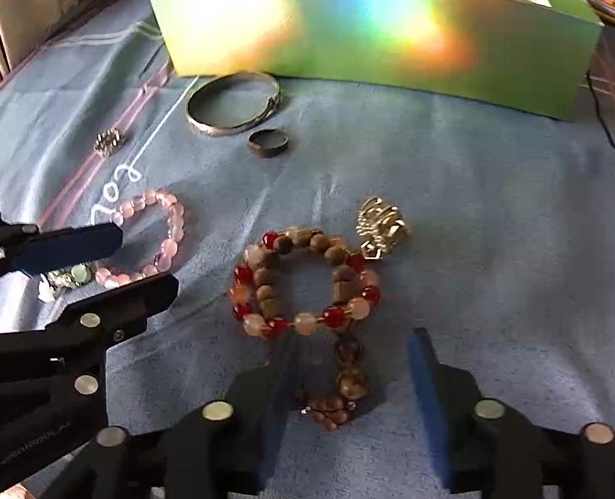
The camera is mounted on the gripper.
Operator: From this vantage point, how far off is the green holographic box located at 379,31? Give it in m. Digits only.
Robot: 0.180
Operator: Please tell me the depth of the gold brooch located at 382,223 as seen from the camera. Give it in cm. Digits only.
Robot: 15.5
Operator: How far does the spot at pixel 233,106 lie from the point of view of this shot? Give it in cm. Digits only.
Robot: 22.3
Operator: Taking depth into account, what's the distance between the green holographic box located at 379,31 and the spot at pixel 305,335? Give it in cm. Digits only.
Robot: 16.3
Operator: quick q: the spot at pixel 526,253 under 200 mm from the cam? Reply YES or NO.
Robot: YES
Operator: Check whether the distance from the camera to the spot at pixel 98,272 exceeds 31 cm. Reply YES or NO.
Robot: NO
